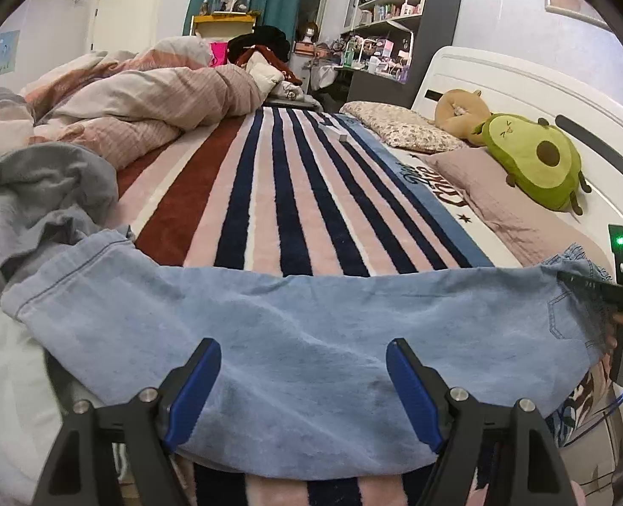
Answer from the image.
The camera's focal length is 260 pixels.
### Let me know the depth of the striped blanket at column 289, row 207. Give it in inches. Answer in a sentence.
The range from the camera to the striped blanket at column 289, row 207 is 15.2 in.

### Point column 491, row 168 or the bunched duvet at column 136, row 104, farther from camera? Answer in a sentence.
Of point column 491, row 168 and the bunched duvet at column 136, row 104, the one with the larger depth is point column 491, row 168.

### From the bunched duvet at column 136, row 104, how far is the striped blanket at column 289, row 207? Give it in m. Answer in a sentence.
The striped blanket at column 289, row 207 lies at a distance from the bunched duvet at column 136, row 104 of about 0.426 m.

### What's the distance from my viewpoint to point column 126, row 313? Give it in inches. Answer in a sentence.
The distance between the lens and point column 126, row 313 is 5.4 in.

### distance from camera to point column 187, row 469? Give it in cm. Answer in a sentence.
The distance from the camera to point column 187, row 469 is 10.7 cm.

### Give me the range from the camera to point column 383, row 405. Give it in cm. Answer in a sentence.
From where the picture was taken, point column 383, row 405 is about 13.6 cm away.

